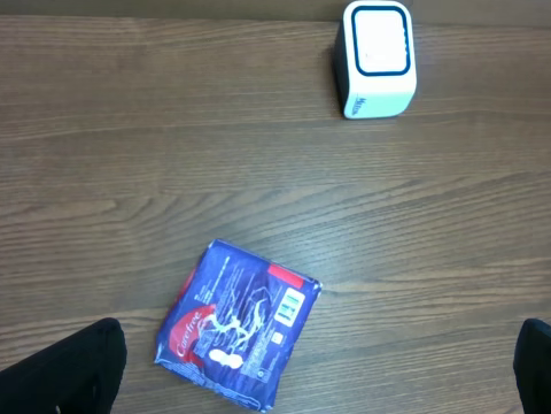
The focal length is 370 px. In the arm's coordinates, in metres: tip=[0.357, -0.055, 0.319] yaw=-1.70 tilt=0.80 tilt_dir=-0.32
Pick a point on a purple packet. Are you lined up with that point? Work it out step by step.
Purple packet: pixel (237, 316)
Spot straight below the gripper: (257, 336)
Error right in the image ≈ -0.019 m
Error up in the image ≈ 0.017 m
Image right, in the arm's axes = (cos(yaw), sin(yaw)) = (cos(-1.70), sin(-1.70)) = (-0.129, -0.992)
Image up, in the arm's axes = (-sin(yaw), cos(yaw)) = (0.992, -0.129)
Move = error right × image right + error up × image up = -0.019 × (-0.129, -0.992) + 0.017 × (0.992, -0.129) = (0.019, 0.017) m
New position = tip + move = (0.357, -0.055) + (0.019, 0.017) = (0.376, -0.038) m
Distance to move = √(0.019² + 0.017²) = 0.025 m
Lined up (within 0.02 m)? 0.025 ≥ 0.02, so no
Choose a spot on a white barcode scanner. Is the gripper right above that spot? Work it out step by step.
White barcode scanner: pixel (374, 44)
Spot straight below the gripper: (257, 336)
Error right in the image ≈ 0.121 m
Error up in the image ≈ 0.333 m
Image right, in the arm's axes = (cos(yaw), sin(yaw)) = (cos(-1.70), sin(-1.70)) = (-0.129, -0.992)
Image up, in the arm's axes = (-sin(yaw), cos(yaw)) = (0.992, -0.129)
Move = error right × image right + error up × image up = 0.121 × (-0.129, -0.992) + 0.333 × (0.992, -0.129) = (0.315, -0.163) m
New position = tip + move = (0.357, -0.055) + (0.315, -0.163) = (0.672, -0.218) m
Distance to move = √(0.315² + (-0.163)²) = 0.355 m
Lined up (within 0.02 m)? 0.355 ≥ 0.02, so no
